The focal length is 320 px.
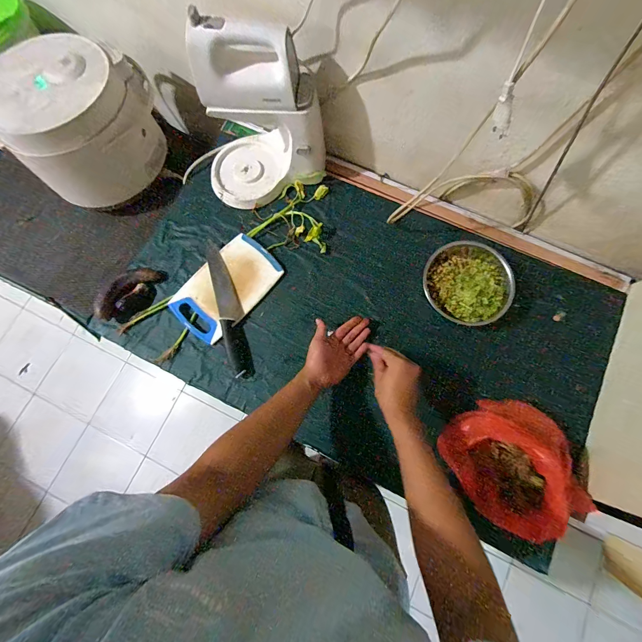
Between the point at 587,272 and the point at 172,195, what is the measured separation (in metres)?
0.997

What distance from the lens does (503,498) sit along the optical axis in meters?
0.579

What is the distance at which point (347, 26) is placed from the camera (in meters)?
0.536

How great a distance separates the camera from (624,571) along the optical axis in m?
0.473

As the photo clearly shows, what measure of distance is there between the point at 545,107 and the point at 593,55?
0.267 feet

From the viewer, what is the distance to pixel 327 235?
74.9 centimetres

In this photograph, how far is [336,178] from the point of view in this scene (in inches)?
30.66

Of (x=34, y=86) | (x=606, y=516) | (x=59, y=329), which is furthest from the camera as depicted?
(x=59, y=329)

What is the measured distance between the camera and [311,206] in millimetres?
769

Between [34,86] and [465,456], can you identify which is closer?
[465,456]

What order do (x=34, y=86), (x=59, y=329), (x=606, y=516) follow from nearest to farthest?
(x=606, y=516), (x=34, y=86), (x=59, y=329)

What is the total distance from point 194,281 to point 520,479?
754mm

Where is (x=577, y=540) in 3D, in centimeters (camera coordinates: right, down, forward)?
(44.3, 37.9, 55.1)

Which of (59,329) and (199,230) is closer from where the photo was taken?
(199,230)

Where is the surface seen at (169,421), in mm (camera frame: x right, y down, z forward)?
(-675, 449, 1419)

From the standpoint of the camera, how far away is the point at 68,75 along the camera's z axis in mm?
664

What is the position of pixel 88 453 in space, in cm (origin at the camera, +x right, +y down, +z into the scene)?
(-109.2, 62.5, 149.7)

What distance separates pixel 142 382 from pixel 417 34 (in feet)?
5.423

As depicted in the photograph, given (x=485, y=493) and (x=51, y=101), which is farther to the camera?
(x=51, y=101)

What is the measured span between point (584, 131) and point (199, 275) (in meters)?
0.741

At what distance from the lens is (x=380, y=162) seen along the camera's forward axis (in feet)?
2.534

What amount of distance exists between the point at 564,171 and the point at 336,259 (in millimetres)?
451

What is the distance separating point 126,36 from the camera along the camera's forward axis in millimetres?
819
